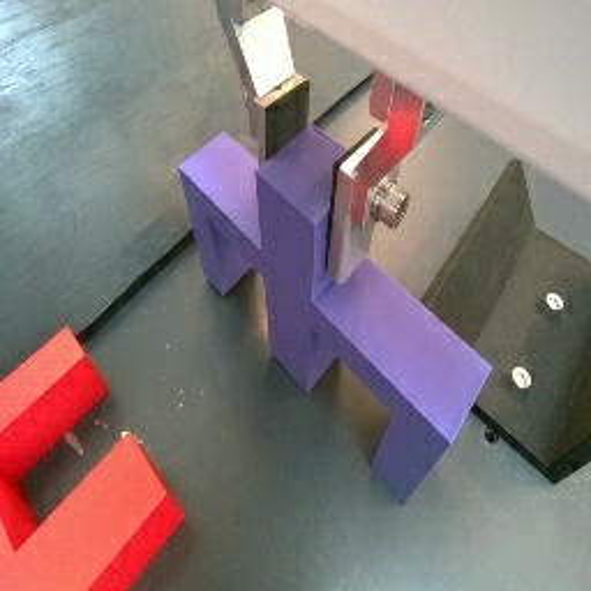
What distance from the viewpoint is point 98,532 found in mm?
144

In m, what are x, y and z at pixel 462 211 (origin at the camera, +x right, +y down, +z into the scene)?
(0.129, -0.048, 0.267)

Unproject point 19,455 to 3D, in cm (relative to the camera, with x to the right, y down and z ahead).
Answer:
(-13.3, 5.9, 17.7)

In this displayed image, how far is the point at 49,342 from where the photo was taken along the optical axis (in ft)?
0.61

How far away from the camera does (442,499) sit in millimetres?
175

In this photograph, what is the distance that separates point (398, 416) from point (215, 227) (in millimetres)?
127

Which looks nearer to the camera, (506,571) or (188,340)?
(506,571)

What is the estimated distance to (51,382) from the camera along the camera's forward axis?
0.18 m

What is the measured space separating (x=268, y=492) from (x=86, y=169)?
0.18 m

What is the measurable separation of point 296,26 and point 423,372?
252 millimetres

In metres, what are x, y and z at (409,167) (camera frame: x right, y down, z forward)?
(0.098, -0.079, 0.290)

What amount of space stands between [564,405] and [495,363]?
0.116 ft

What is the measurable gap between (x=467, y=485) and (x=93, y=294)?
0.22m

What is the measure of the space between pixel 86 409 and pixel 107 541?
2.87 inches

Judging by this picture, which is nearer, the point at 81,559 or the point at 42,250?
the point at 81,559

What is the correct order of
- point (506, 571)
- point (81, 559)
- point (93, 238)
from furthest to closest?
1. point (93, 238)
2. point (506, 571)
3. point (81, 559)

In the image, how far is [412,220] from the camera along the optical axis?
26.3cm

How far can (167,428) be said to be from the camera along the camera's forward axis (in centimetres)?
19.5

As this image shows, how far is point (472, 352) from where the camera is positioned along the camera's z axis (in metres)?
0.14

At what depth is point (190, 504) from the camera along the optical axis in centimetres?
17.7

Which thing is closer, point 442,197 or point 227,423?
point 227,423

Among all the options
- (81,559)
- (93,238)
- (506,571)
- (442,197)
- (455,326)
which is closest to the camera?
(81,559)

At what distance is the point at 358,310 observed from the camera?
155mm
